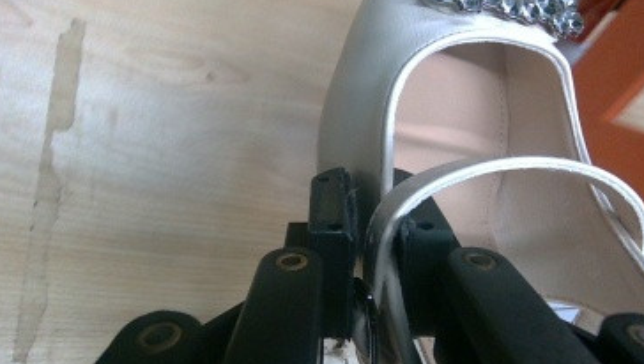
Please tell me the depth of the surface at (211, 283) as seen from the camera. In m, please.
0.187 metres.
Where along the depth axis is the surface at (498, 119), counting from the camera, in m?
0.159 metres.
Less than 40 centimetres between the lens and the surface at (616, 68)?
Yes.
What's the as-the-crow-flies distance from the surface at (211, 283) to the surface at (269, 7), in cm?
16.2 centimetres.
